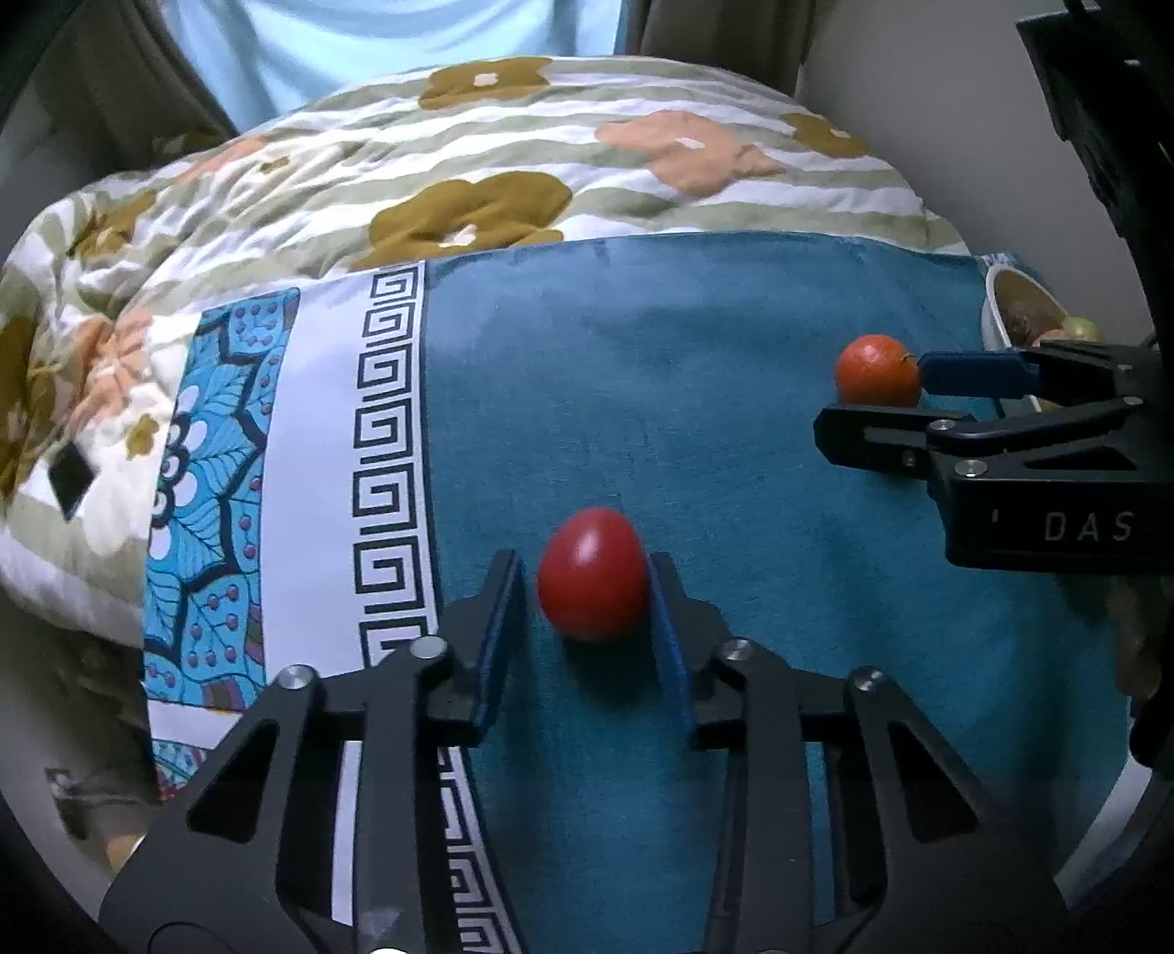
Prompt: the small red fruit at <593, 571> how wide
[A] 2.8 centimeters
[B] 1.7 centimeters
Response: [A]

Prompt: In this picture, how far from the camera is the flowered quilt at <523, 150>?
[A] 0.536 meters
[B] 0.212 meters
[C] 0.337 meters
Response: [A]

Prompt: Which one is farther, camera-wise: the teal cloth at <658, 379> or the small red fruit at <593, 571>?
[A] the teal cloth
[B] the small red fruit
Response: [A]

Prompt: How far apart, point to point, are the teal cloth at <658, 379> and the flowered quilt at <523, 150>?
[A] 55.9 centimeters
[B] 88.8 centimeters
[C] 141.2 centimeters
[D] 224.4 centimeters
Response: [A]

